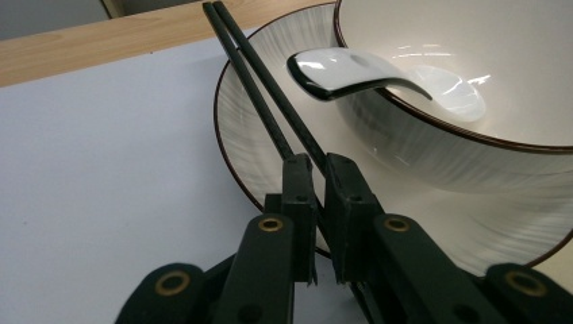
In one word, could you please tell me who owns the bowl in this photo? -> Unknown
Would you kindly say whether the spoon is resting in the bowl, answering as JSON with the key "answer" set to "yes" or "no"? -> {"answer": "yes"}
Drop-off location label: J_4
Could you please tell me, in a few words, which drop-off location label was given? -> The label is J_4.
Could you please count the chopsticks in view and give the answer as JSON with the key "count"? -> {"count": 2}
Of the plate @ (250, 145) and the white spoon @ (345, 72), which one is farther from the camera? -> The plate.
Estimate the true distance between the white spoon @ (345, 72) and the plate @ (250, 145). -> 82 mm.
